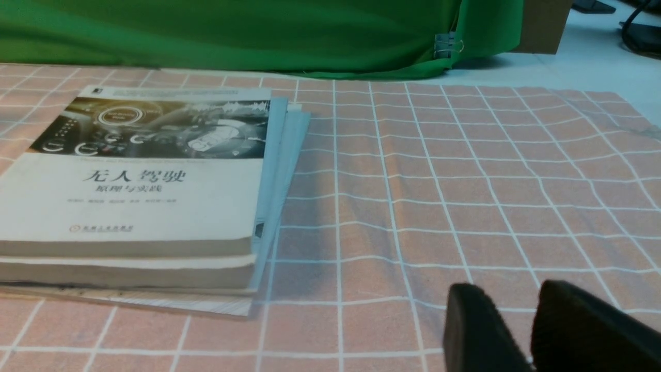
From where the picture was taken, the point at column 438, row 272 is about 0.313 metres away.
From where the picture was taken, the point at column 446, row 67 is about 0.565 metres away.
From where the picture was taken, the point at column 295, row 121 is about 0.454 metres away.
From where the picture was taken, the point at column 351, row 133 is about 0.473 metres away.
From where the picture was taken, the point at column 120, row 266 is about 0.274 metres away.
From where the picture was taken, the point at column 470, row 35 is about 0.551 metres away.
